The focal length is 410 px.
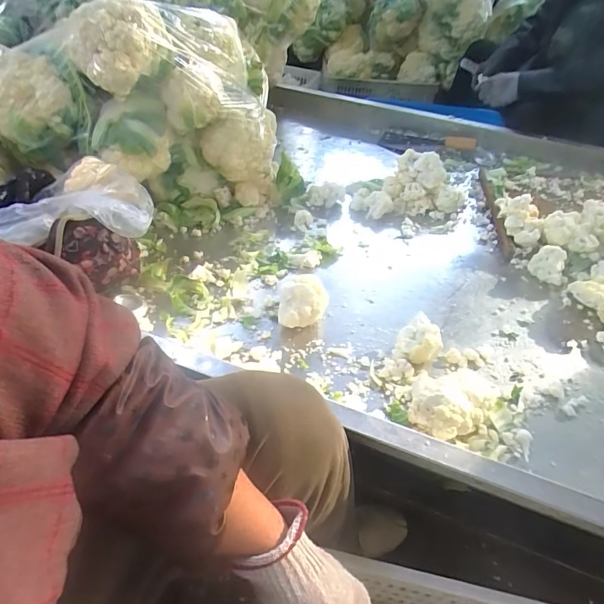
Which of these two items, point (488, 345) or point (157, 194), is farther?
point (157, 194)

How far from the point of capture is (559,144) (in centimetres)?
95.4

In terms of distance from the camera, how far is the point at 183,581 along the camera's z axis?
717 mm

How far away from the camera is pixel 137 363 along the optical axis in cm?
31.3

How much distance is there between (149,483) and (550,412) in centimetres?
55.7

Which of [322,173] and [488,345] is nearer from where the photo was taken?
[488,345]

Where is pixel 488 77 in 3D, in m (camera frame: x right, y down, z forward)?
(0.477, -0.575, 1.044)

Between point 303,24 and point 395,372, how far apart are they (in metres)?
0.734

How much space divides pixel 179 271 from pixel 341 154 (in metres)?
0.518

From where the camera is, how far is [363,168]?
98.5 cm

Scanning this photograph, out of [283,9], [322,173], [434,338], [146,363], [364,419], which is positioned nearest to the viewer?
[146,363]

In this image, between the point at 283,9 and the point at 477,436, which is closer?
the point at 477,436

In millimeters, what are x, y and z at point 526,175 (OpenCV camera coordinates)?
(522, -294, 949)

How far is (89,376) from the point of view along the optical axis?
27.3 cm

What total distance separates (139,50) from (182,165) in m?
0.216

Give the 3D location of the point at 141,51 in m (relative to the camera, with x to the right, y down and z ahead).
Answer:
(-0.245, -0.383, 0.623)

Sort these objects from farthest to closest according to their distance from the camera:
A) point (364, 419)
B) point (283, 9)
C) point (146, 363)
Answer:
point (283, 9), point (364, 419), point (146, 363)

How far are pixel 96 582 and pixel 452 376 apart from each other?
480 millimetres

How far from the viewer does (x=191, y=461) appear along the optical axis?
0.314 metres

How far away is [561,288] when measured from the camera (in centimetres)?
77.0

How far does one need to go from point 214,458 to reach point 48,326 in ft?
0.511

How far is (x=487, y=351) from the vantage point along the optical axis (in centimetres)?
67.4

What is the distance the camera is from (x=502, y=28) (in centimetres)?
118.1
